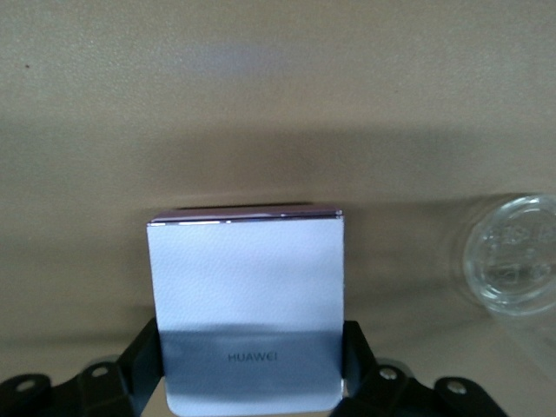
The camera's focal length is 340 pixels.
[request] Depth of the phone at (248, 314) from the viewer?
[reply] 13.0cm.
[request] Please report the distance between the lens and point (337, 387).
[reply] 13.6cm.
[request] How far is the phone at (248, 314) to the cup at (514, 254)?
[reply] 13.1cm.
[request] what's the real distance point (21, 23) to point (67, 265)
[reply] 9.5cm.
[request] How far away from the viewer does the cup at (514, 254) sit?
[reply] 16.1cm.
[request] which one is more distant point (526, 221) or point (21, 23)
[reply] Point (526, 221).
[request] Find the distance between point (333, 139) and point (362, 307).
[reply] 8.2cm.
